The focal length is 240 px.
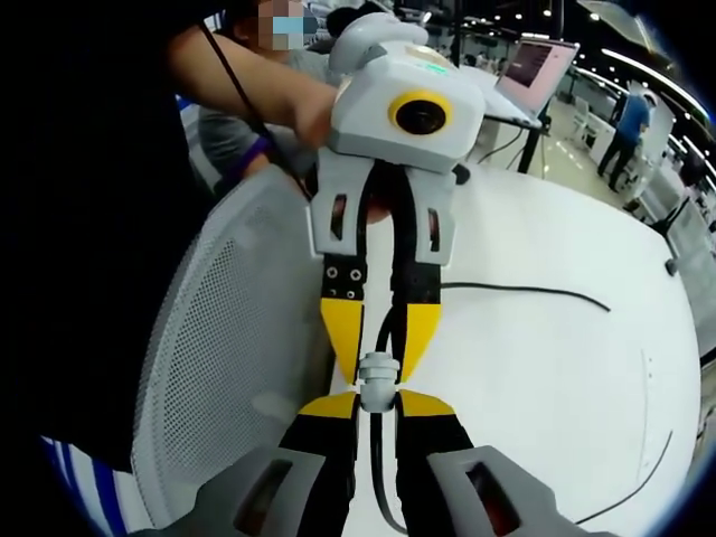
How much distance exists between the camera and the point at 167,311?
0.15 meters

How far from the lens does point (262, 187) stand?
0.767 feet

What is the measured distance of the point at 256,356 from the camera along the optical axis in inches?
8.90

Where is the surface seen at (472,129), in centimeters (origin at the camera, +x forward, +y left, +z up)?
(9.0, -5.0, 7.2)

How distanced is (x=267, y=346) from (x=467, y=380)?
0.750ft

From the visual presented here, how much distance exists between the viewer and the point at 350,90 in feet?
0.26

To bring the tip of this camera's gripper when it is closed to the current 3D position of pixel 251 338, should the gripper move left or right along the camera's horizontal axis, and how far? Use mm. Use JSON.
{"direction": "left", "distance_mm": 129}

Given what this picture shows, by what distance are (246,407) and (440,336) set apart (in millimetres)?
237

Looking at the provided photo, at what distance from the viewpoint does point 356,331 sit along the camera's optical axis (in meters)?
0.12

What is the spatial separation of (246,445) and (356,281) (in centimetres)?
21.8

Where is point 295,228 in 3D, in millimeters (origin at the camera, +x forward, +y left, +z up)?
(278, 90, 60)

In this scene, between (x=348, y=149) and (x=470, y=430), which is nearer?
(x=348, y=149)

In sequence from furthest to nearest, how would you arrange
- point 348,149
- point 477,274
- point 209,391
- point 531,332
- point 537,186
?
point 537,186 → point 477,274 → point 531,332 → point 209,391 → point 348,149

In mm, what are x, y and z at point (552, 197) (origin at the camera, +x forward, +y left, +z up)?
(410, -432, 188)

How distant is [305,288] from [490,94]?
0.69m

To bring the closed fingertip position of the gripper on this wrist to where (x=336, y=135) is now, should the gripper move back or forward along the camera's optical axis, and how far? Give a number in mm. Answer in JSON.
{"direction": "back", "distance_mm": 23}

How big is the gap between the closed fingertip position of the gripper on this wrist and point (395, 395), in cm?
2.1

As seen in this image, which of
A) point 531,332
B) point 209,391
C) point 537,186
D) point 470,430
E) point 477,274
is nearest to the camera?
point 209,391

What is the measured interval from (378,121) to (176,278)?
20.0 centimetres

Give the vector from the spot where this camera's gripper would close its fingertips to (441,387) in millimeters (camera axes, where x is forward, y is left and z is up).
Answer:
(109, -77, -61)

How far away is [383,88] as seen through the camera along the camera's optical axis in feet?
0.24

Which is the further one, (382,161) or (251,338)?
(251,338)

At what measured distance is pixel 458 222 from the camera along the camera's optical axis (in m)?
0.37

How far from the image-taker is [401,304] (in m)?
0.13

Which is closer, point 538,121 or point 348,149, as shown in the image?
point 348,149

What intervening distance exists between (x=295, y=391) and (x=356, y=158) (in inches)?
10.00

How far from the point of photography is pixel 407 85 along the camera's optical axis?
0.07 meters
